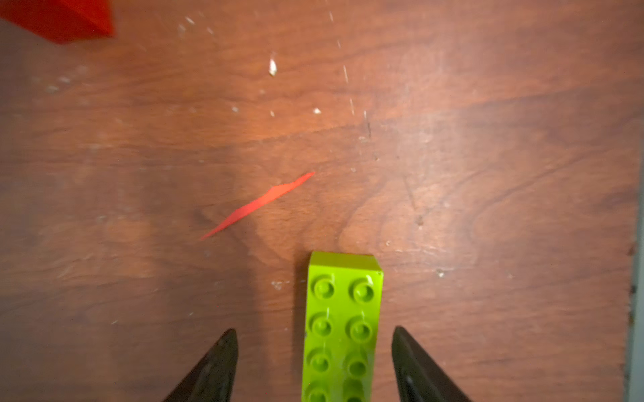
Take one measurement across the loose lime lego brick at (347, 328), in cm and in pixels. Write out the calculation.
Physical size ≈ 3.1 cm
Opposite edges: (305, 326), (377, 330)
Apparent size = √((377 - 305)² + (330 - 326)²) = 72 px
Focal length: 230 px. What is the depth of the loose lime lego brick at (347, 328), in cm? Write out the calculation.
Depth = focal length · physical size / apparent size = 230 · 3.1 / 72 = 9.9 cm
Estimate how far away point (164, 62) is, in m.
0.109
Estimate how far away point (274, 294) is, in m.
0.122
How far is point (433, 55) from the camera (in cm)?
10.1
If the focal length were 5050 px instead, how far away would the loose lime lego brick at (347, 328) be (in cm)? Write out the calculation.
Depth = focal length · physical size / apparent size = 5050 · 3.1 / 72 = 217.4 cm
